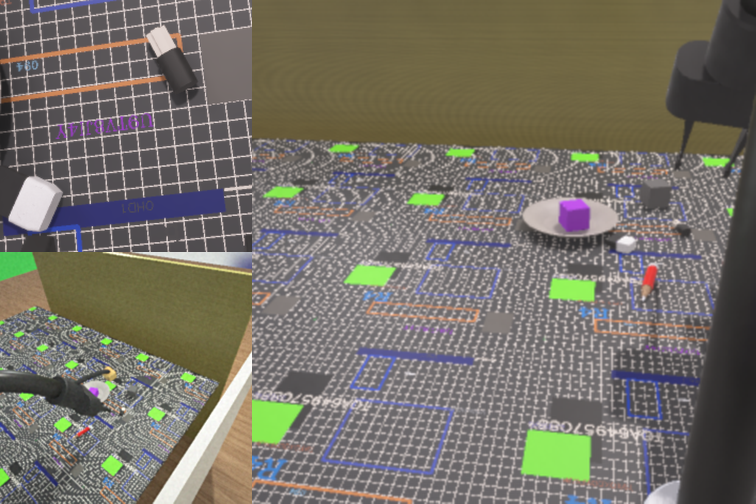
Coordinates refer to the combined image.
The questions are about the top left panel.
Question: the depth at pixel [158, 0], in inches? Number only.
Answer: 10.8

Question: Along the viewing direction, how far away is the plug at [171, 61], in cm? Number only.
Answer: 25.5

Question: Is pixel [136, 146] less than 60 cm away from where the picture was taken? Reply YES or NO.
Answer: YES.

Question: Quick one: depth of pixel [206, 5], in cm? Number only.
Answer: 26.7

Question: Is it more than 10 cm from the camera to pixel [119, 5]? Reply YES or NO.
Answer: YES.

